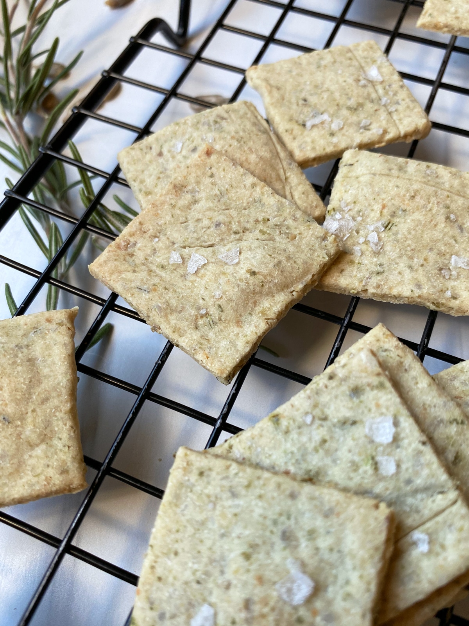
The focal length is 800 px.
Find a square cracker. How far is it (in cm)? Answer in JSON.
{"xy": [219, 283], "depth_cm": 19.7}
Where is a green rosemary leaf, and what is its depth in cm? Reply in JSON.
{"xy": [56, 116], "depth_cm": 24.5}
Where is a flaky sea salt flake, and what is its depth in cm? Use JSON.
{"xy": [294, 586], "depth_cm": 16.3}
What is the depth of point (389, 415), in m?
0.175
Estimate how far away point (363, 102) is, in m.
0.225
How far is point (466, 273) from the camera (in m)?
0.201
